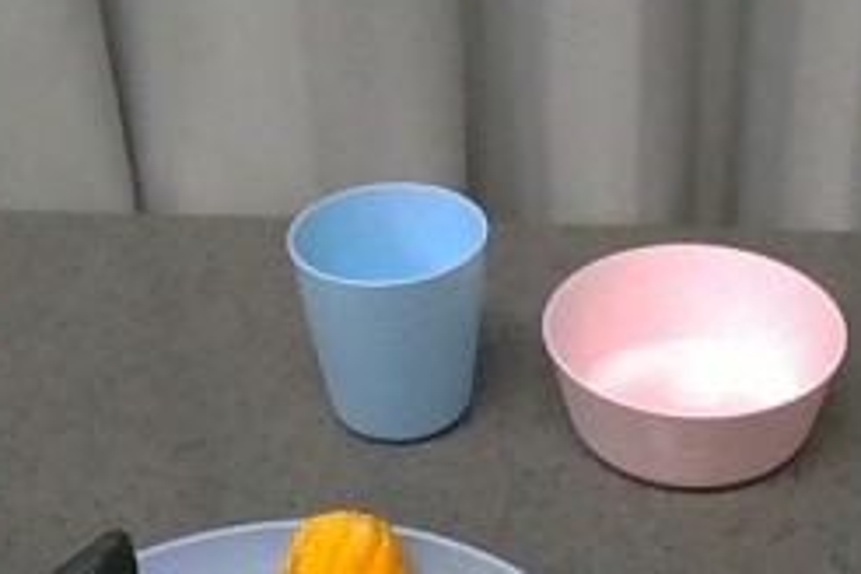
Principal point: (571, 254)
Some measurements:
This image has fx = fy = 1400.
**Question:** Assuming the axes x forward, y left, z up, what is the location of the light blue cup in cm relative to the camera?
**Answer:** [53.6, 6.4, -4.0]

